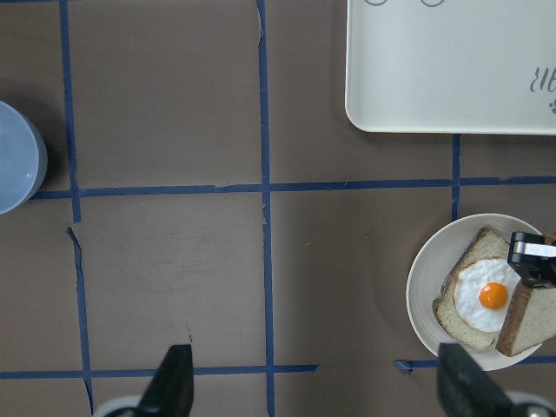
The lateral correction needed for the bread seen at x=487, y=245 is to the right.
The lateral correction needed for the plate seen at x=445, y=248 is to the right.
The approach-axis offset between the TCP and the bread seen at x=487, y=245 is 33.8 centimetres.
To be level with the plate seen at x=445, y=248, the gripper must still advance 35.3 centimetres.
